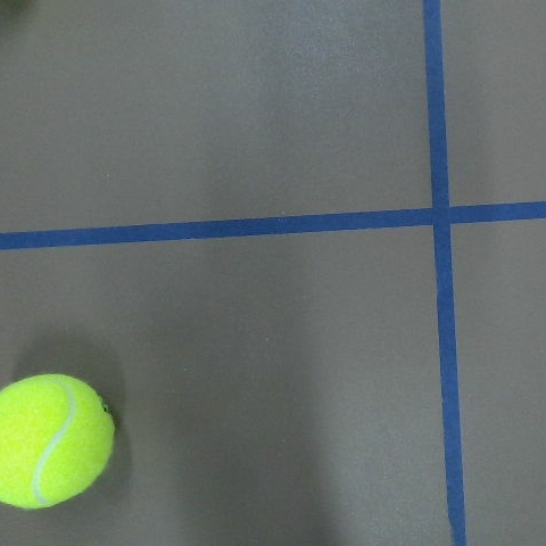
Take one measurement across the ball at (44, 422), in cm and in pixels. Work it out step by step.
Actual span ≈ 6.6 cm
Endpoints: (44, 374), (44, 506)
Apparent span = 506 - 374 = 132 px
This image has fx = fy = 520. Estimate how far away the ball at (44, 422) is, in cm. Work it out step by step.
Distance from the camera = focal length * actual span / apparent span = 520 * 6.6 / 132 = 26.0 cm
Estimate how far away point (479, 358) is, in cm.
31.5
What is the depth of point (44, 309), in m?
0.32
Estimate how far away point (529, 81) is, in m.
0.31
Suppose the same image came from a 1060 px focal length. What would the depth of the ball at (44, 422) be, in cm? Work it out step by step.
Distance from the camera = focal length * actual span / apparent span = 1060 * 6.6 / 132 = 53.0 cm
